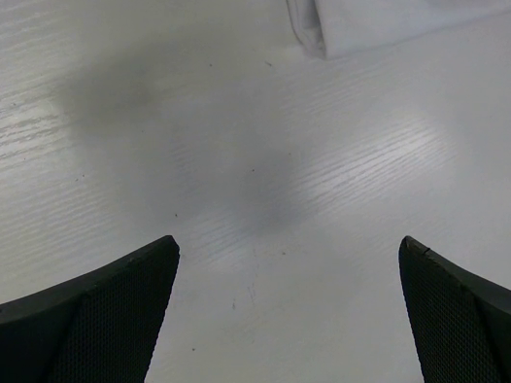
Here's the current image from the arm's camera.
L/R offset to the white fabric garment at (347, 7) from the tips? Should be 3.3 cm right.
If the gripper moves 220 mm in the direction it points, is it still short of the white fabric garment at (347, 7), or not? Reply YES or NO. NO
